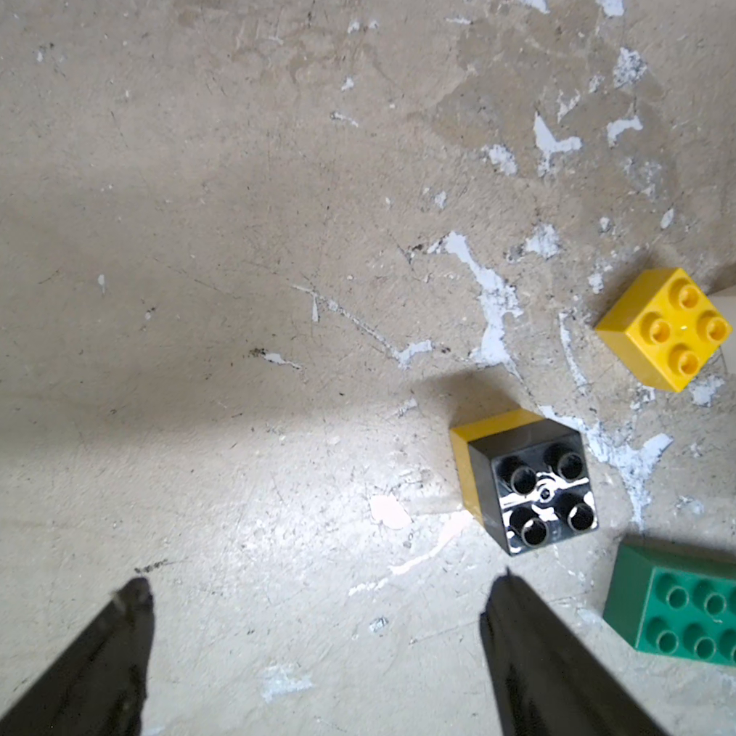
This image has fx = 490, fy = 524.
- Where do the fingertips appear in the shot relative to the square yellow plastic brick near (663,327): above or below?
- Below
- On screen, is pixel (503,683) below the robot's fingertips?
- Yes
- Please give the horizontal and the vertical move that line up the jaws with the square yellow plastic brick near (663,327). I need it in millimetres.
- Right 123 mm, up 7 mm
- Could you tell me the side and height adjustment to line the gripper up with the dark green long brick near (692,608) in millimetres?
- Right 140 mm, down 87 mm
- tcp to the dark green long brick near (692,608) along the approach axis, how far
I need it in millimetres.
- 61 mm
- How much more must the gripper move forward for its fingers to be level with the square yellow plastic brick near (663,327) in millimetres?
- 99 mm
